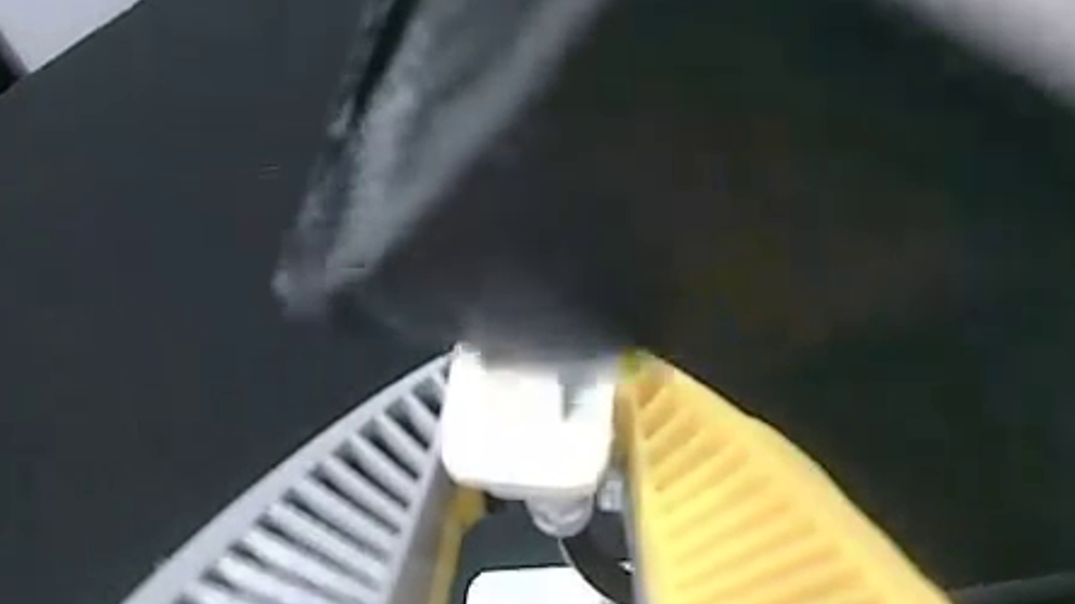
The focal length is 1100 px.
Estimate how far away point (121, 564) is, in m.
0.279
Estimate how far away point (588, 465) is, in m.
0.107
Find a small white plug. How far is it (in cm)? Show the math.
Location: (530, 448)
Edges: (441, 433), (609, 454)
Apparent size = sqrt((609 - 441)**2 + (454 - 433)**2) = 169 px
Real size ~ 1.7 cm
Depth = focal length * real size / apparent size = 1100 * 1.7 / 169 = 11.1 cm
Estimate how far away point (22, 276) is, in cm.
38.0
